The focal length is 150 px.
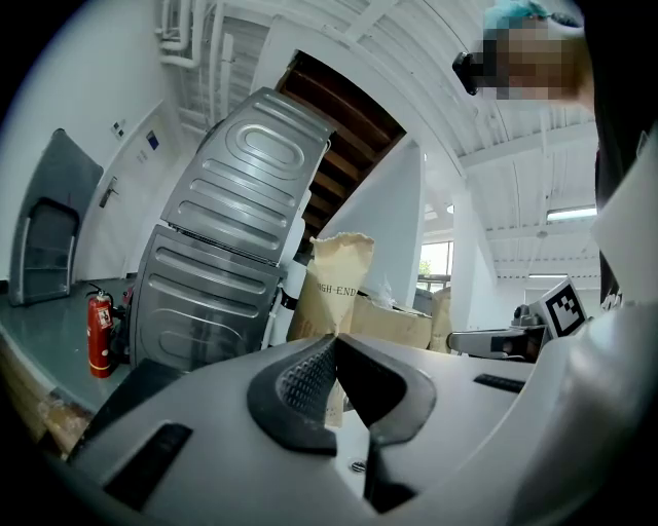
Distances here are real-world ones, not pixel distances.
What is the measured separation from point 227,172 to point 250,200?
146 millimetres

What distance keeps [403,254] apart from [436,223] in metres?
2.026

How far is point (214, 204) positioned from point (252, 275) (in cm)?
29.1

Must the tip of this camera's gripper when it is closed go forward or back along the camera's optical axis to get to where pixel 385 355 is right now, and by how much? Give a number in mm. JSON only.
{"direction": "back", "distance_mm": 36}

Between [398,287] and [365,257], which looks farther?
[398,287]

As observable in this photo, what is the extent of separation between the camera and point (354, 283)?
0.110 metres

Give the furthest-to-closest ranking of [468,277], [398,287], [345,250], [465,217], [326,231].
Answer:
[326,231] > [465,217] > [468,277] > [398,287] > [345,250]

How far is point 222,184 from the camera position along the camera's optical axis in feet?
1.524

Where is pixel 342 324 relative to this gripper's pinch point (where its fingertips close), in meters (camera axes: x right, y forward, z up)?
(0.001, 0.000, 0.006)

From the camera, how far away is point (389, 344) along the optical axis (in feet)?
0.288

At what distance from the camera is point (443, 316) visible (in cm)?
19.4

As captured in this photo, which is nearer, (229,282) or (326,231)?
(229,282)

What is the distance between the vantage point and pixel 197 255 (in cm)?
43.0

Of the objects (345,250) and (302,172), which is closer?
(345,250)

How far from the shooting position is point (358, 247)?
0.113m

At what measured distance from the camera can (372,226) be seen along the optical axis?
1471mm

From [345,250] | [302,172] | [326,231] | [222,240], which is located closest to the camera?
[345,250]

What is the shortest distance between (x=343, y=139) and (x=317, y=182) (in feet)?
1.784

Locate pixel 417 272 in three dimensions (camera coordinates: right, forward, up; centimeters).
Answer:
(62.0, 101.9, -8.4)

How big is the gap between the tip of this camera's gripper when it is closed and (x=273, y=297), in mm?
525

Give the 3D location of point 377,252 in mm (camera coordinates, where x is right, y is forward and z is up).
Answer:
(404, 1298, 75)

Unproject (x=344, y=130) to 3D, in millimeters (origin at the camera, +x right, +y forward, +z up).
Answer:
(141, 1281, 1303)

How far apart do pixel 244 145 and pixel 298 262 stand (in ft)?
3.047

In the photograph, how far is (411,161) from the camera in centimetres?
126.6

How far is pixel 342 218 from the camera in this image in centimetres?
204.6

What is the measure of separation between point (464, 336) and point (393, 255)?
1049 mm

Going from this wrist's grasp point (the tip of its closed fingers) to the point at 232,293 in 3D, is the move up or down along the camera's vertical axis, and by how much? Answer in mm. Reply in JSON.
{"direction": "down", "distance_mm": 61}
